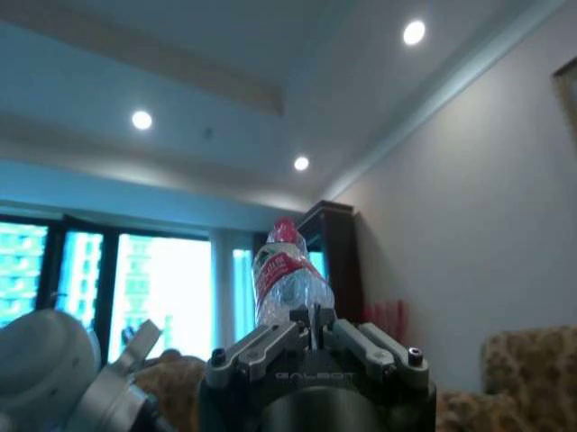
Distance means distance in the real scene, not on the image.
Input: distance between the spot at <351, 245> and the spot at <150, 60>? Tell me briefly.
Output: 7.1 feet or so.
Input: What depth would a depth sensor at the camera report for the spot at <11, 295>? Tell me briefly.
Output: 9.7 feet from the camera.
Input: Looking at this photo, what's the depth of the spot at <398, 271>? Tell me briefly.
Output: The camera is 8.5 feet from the spot at <398, 271>.
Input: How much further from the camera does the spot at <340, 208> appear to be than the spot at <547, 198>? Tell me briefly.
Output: 4.6 feet more distance.
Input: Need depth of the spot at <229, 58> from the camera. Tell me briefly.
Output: Close to 7.5 feet.
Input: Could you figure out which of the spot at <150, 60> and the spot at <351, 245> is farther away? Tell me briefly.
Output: Looks like the spot at <351, 245>.
